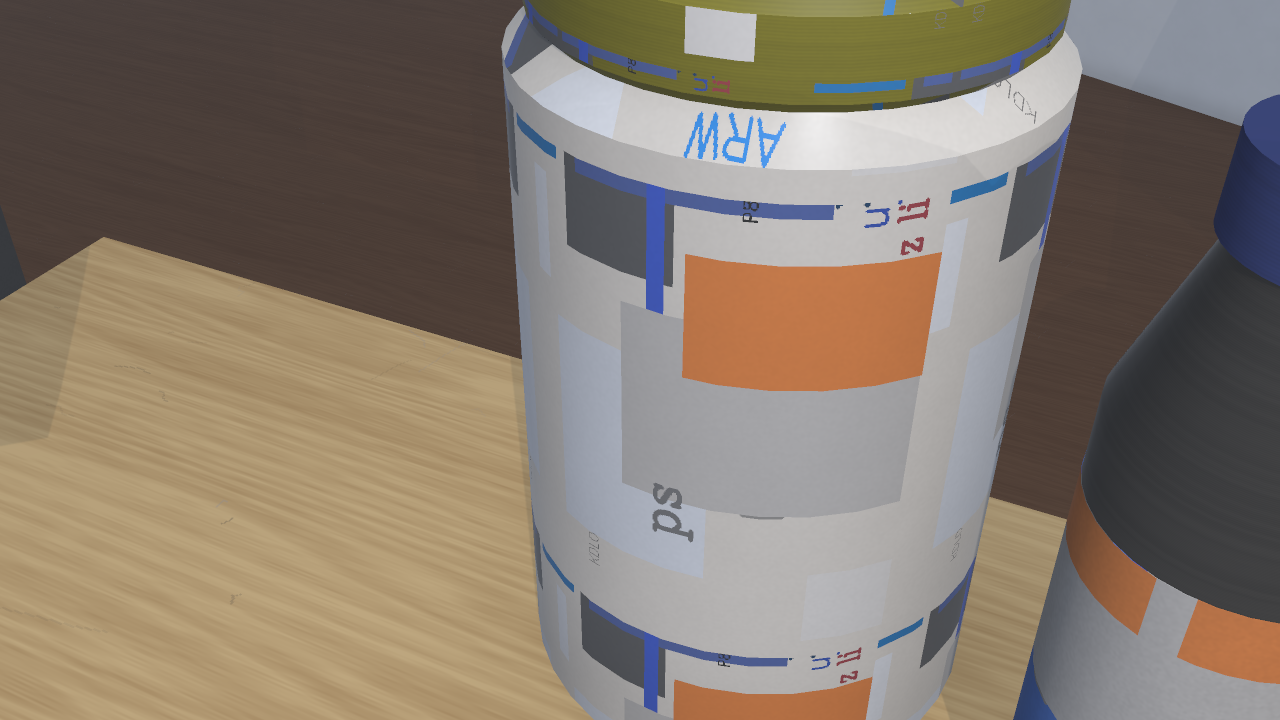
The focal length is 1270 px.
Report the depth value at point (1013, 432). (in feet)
Approx. 5.4 ft.
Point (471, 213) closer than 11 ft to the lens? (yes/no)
Yes.
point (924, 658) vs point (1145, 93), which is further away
Point (1145, 93).
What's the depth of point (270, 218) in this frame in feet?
Approx. 6.9 ft.
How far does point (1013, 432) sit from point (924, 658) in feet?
Approx. 4.9 ft.
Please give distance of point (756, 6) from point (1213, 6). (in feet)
Approx. 8.2 ft.
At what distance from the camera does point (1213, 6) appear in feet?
Approx. 7.6 ft.
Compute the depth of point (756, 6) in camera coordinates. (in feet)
Approx. 0.5 ft.
